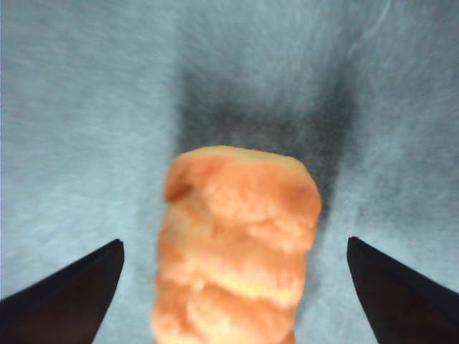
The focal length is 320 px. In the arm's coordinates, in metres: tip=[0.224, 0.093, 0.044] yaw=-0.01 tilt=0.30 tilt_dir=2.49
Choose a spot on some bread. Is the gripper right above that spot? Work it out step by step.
Bread: at (237, 244)
Going straight down, the gripper lands at: (237, 248)
Offset right in the image ≈ 0.004 m
Offset up in the image ≈ 0.010 m
Image right, in the arm's axes = (cos(yaw), sin(yaw)) = (cos(-0.01), sin(-0.01)) = (1.000, -0.010)
Image up, in the arm's axes = (-sin(yaw), cos(yaw)) = (0.010, 1.000)
Move = offset right * image right + offset up * image up = 0.004 * (1.000, -0.010) + 0.010 * (0.010, 1.000) = (0.004, 0.010) m
Target = tip + move = (0.224, 0.093) + (0.004, 0.010) = (0.228, 0.103) m
Distance to move = sqrt(0.004^2 + 0.010^2) = 0.011 m
Lined up (within 0.02 m)? 0.011 < 0.02, so yes
